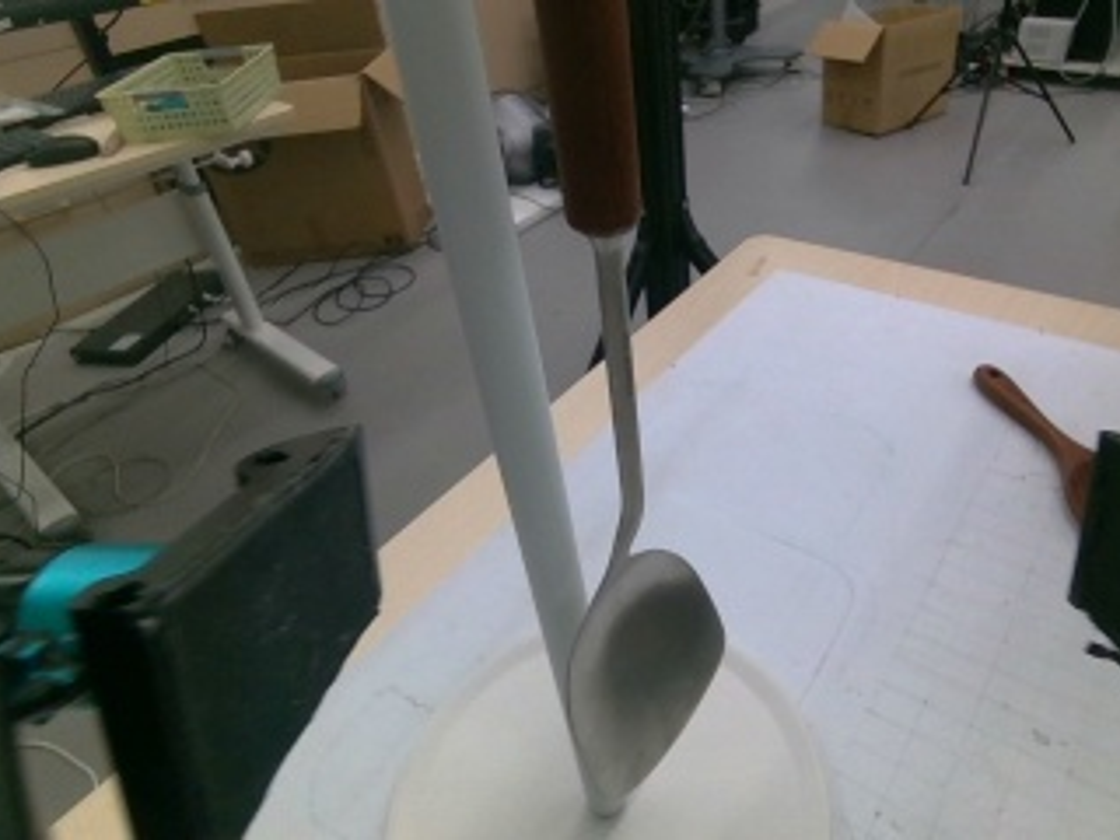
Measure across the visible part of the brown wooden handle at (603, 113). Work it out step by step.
True size ≈ 1.6 cm
Edge pixels: (555, 120), (631, 110)
Size in the image = √((631 − 555)² + (120 − 110)²) = 77 px
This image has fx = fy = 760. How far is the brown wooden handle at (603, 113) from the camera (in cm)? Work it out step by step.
Distance from the camera = focal length × true size / size in the image = 760 × 1.6 / 77 = 15.8 cm
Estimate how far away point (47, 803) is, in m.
1.054
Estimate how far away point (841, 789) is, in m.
0.366
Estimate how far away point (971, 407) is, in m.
0.582
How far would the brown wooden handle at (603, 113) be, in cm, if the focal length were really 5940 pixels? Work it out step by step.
Distance from the camera = focal length × true size / size in the image = 5940 × 1.6 / 77 = 123.4 cm
